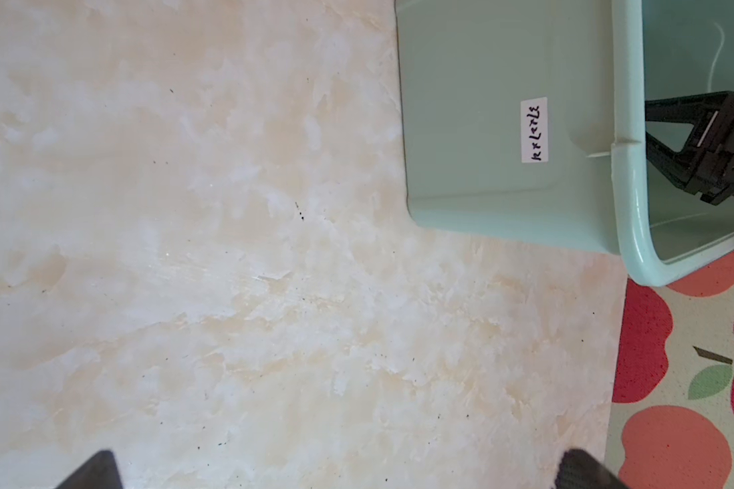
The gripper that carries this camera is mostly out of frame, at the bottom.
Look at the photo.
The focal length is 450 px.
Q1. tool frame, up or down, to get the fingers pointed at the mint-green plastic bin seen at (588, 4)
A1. Up

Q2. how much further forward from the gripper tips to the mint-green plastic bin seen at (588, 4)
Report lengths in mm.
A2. 211 mm

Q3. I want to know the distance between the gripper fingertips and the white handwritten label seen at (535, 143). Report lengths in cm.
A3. 25.3 cm

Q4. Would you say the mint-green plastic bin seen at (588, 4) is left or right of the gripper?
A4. Right

